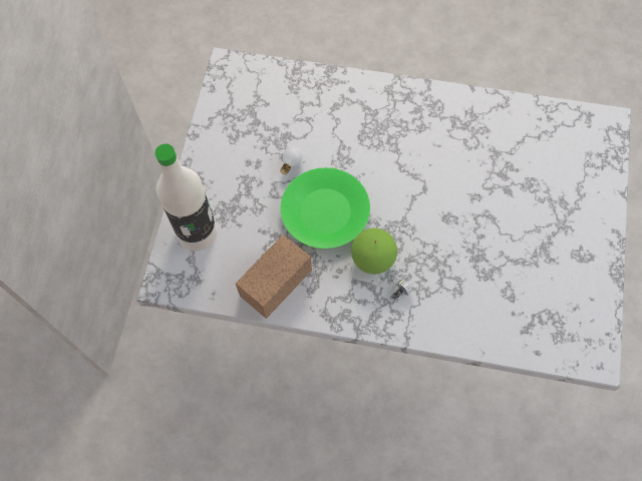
<question>the depth at the plate at (325, 207)? Tell me briefly.</question>
<answer>Roughly 1.46 meters from the viewpoint.</answer>
<question>the depth at the box at (274, 276)? Tell me briefly.</question>
<answer>Roughly 1.34 meters from the viewpoint.</answer>
<question>the depth at the bulb at (291, 159)? Tell me briefly.</question>
<answer>Roughly 1.47 meters from the viewpoint.</answer>
<question>the depth at the bottle at (185, 201)? Tell me briefly.</question>
<answer>Roughly 1.26 meters from the viewpoint.</answer>
<question>the depth at the spot at (601, 474)? Tell me briefly.</question>
<answer>Roughly 1.96 meters from the viewpoint.</answer>
<question>the depth at the spot at (278, 293)? Tell me briefly.</question>
<answer>Roughly 1.34 meters from the viewpoint.</answer>
<question>Is the spot at (34, 39) at less than 3 meters from the camera?</question>
<answer>Yes</answer>
<question>Estimate the distance between the camera and the spot at (303, 186). Tell me briefly.</question>
<answer>Approximately 1.47 meters.</answer>
